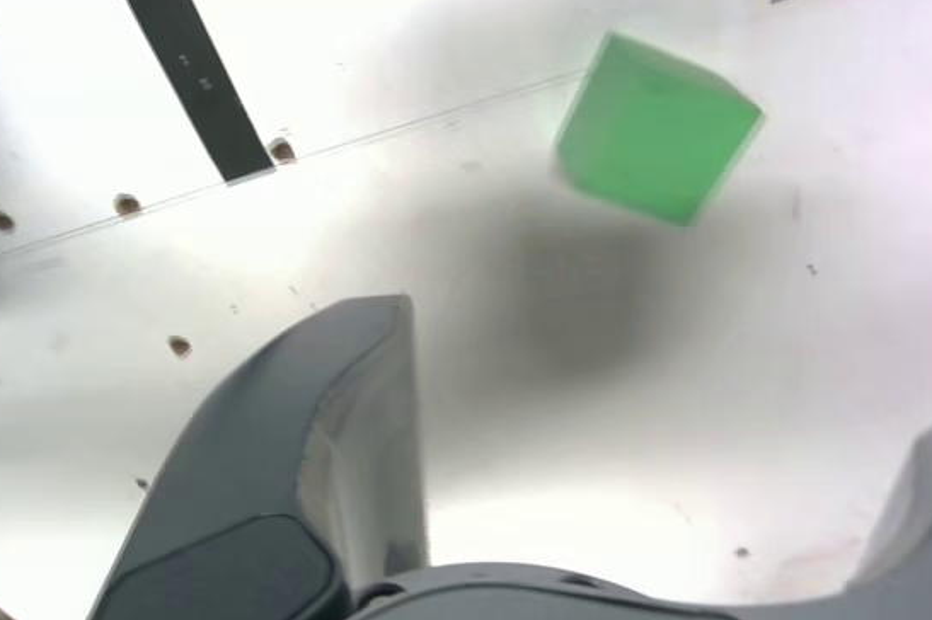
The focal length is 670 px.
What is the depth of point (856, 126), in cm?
22.8
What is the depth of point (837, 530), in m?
0.366
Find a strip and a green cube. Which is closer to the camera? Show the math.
Strip: pixel (189, 67), depth ≈ 21.8 cm
Green cube: pixel (656, 128), depth ≈ 18.9 cm
Comparison: 18.9 < 21.8
Closer to the camera: green cube
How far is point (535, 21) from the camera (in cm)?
20.8
